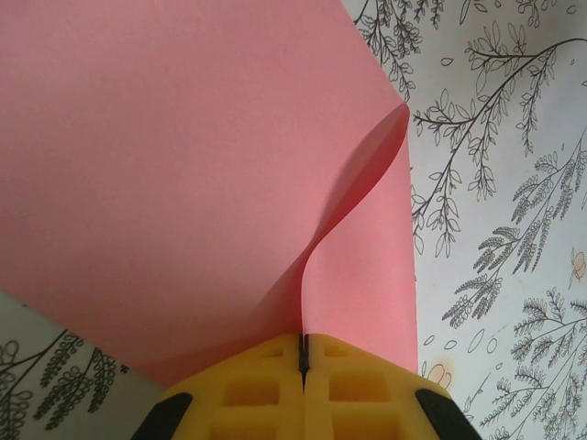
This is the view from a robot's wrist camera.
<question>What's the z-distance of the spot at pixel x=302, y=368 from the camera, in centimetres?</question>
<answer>7.2 centimetres.</answer>
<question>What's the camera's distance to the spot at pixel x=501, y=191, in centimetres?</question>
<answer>13.2 centimetres.</answer>
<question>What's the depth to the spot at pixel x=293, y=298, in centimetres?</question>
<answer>9.2 centimetres.</answer>
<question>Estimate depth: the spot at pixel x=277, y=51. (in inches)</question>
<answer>3.3 inches.</answer>
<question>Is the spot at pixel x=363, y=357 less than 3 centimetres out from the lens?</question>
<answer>No.</answer>
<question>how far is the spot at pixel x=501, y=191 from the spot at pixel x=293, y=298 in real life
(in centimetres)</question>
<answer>9.2 centimetres.</answer>
